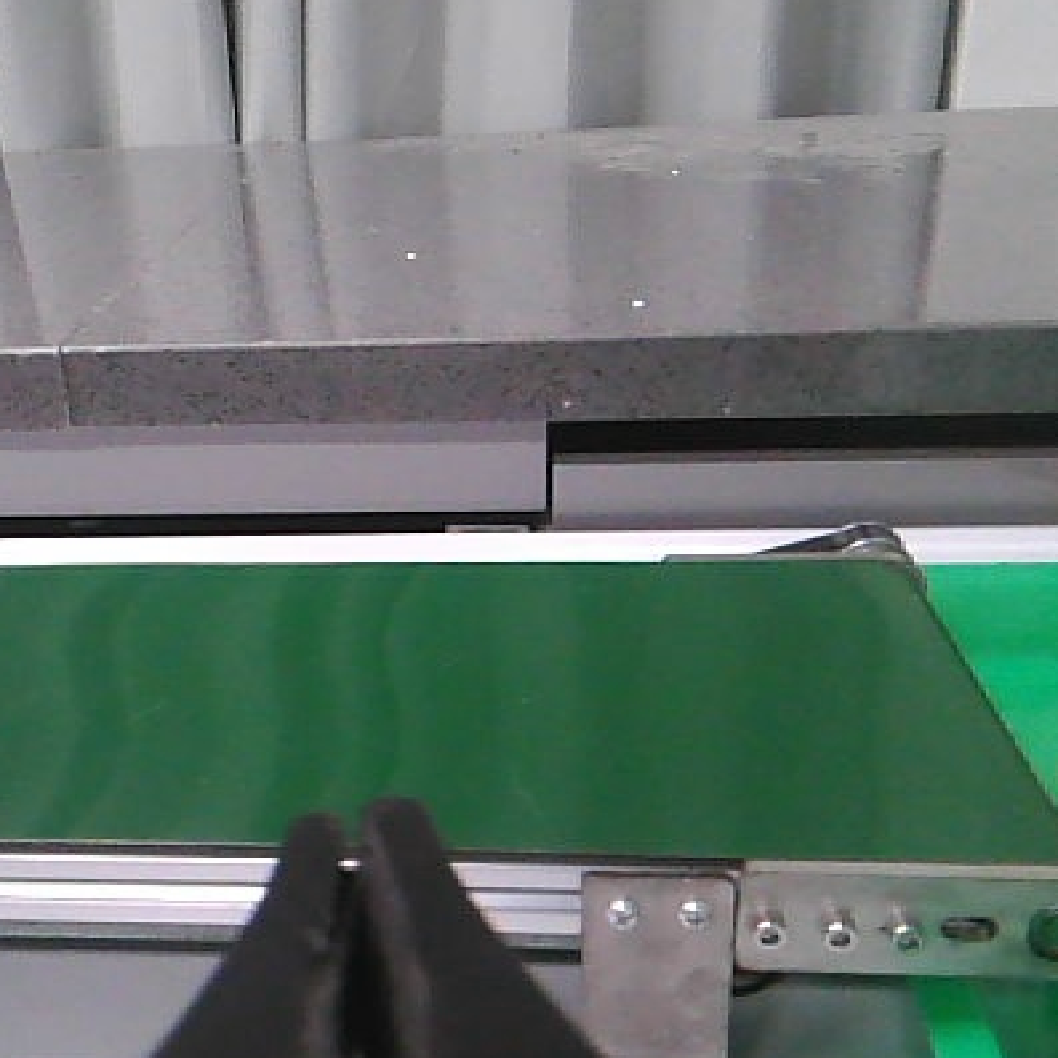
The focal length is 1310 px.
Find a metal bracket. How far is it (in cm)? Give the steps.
Pixel: (656, 926)
Edge pixels: (584, 987), (728, 987)
Size in the image = 728 − 584 = 144 px
Actual size ≈ 3.3 cm
Distance from the camera = focal length × actual size / size in the image = 1310 × 3.3 / 144 = 30.0 cm
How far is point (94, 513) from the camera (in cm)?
65.0
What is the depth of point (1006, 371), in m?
0.556
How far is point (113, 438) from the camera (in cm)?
62.9
